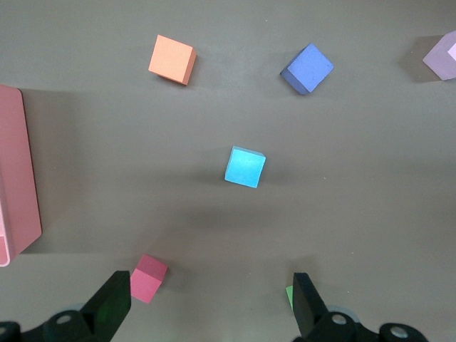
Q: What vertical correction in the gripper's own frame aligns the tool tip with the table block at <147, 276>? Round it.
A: down: 7 inches
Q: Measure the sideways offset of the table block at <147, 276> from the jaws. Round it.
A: left: 6 inches
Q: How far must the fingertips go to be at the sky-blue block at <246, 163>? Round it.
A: ~14 inches
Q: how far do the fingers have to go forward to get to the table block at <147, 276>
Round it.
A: ~15 inches
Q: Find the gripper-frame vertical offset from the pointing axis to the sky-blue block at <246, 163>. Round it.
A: up: 2 inches
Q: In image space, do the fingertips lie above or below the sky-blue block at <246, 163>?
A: below
